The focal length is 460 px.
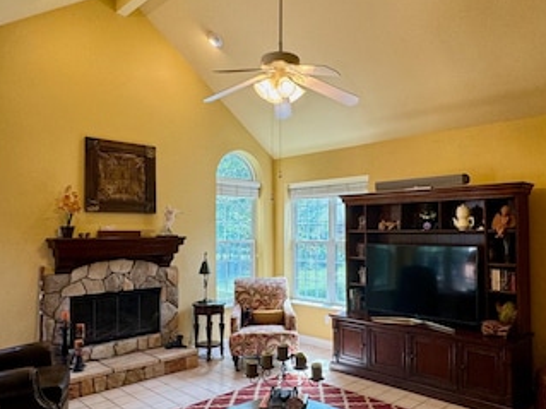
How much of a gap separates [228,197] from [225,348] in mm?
2027

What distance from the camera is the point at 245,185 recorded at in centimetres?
662

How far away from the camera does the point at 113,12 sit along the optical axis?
213 inches

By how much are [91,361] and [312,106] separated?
3723 mm

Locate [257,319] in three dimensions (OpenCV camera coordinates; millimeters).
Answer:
(-165, 1347, 5354)

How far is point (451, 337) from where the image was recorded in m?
4.11

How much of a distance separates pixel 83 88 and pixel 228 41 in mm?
1646

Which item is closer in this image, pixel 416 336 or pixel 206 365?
pixel 416 336

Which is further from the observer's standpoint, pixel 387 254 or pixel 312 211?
pixel 312 211

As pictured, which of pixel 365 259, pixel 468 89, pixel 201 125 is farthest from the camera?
pixel 201 125

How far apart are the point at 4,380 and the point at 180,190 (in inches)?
123

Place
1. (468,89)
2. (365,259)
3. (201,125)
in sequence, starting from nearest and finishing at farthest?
(468,89) → (365,259) → (201,125)

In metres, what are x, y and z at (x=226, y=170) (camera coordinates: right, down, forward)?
(-0.62, -0.47, 6.52)

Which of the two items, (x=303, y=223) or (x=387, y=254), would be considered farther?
(x=303, y=223)

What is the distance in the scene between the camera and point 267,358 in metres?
2.94

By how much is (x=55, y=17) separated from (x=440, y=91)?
4.01 m

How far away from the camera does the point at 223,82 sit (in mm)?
6014

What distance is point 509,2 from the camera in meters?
3.43

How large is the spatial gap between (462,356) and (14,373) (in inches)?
140

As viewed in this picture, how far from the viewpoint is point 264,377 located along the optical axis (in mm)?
4595

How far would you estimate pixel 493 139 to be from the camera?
4.52 meters

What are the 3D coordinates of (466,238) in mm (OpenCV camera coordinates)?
(1916, 342, 4419)

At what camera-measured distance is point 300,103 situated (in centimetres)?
555
